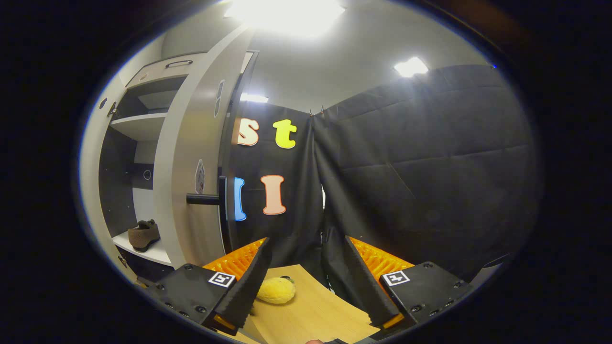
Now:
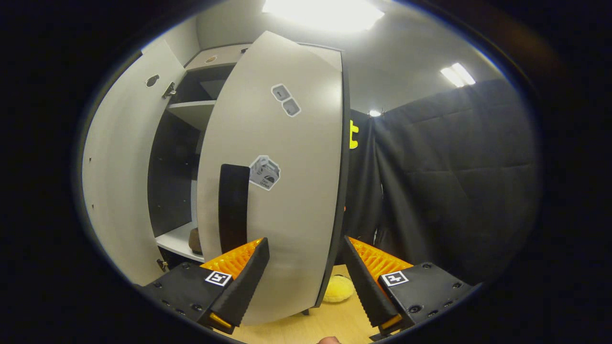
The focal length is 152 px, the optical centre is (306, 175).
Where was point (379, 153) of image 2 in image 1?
[317, 151]
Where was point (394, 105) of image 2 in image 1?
[334, 102]
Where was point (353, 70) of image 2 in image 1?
[293, 70]
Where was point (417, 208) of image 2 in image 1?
[357, 204]
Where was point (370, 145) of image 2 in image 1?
[309, 144]
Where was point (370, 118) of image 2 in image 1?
[311, 116]
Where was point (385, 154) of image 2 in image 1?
[322, 152]
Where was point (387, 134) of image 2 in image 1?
[324, 131]
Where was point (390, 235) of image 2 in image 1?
[336, 234]
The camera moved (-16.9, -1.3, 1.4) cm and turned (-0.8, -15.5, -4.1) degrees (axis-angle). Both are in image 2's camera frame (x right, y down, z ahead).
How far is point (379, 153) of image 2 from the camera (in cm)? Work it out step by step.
Match in image 1: (317, 151)
Lens distortion: too large to triangulate
Estimated depth: about 113.7 cm
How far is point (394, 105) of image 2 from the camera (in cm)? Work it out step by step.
Match in image 1: (334, 102)
Lens distortion: too large to triangulate
Estimated depth: about 108.5 cm
